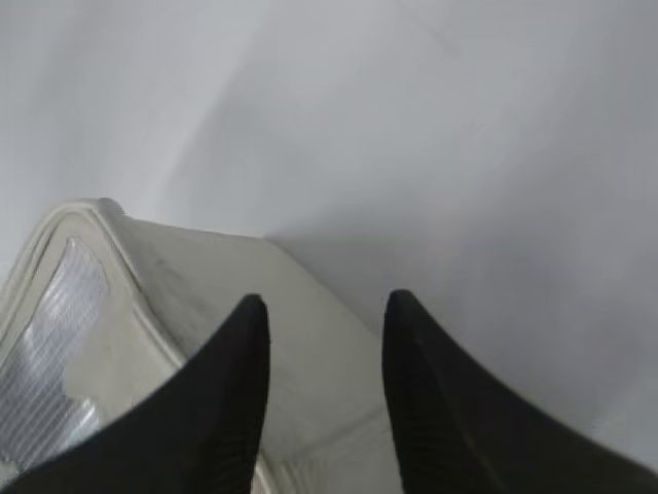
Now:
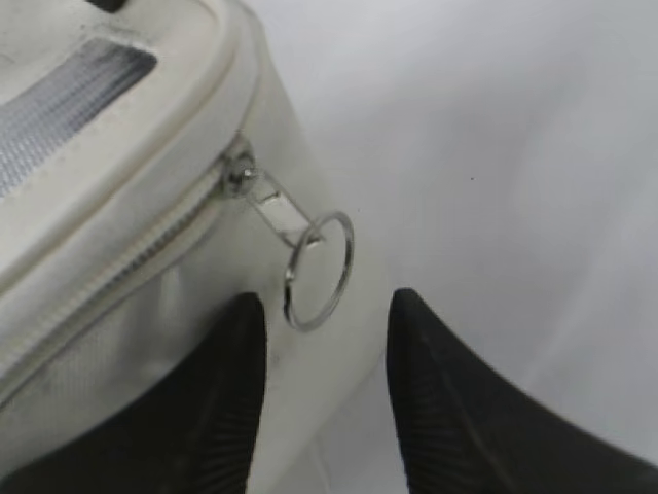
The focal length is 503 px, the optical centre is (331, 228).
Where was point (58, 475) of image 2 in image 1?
on the gripper
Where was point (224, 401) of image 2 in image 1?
on the gripper
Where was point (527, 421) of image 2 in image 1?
on the gripper
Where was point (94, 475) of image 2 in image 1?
on the gripper
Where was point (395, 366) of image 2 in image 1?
on the gripper
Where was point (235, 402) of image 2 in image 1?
on the gripper
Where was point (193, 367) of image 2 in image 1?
on the gripper
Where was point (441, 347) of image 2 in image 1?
on the gripper
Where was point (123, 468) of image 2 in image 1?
on the gripper
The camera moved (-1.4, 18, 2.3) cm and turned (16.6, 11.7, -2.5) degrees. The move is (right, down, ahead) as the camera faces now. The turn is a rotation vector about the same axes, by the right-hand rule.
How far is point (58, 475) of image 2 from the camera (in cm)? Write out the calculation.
Match in image 1: it moves with the camera, so can't triangulate
Depth by eye ≈ 5.8 cm
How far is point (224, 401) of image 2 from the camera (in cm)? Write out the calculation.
Match in image 1: it moves with the camera, so can't triangulate
Depth by eye ≈ 8.2 cm
